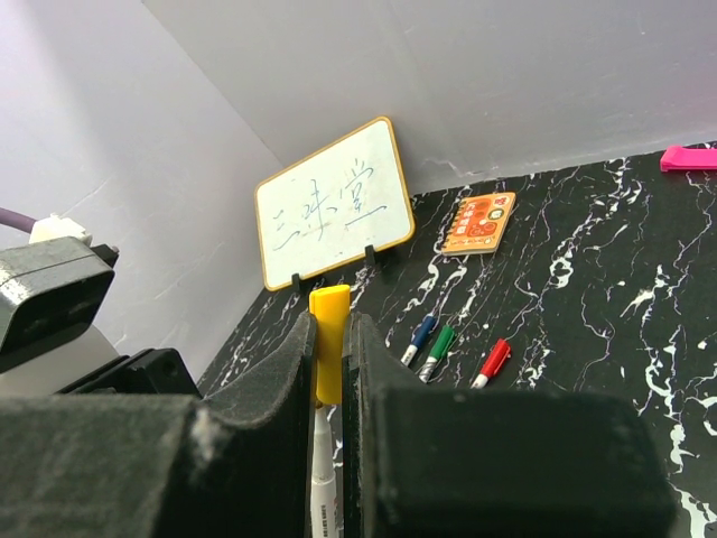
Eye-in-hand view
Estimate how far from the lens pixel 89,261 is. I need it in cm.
17.0

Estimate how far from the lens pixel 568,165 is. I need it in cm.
57.4

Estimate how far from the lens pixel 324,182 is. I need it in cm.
73.6

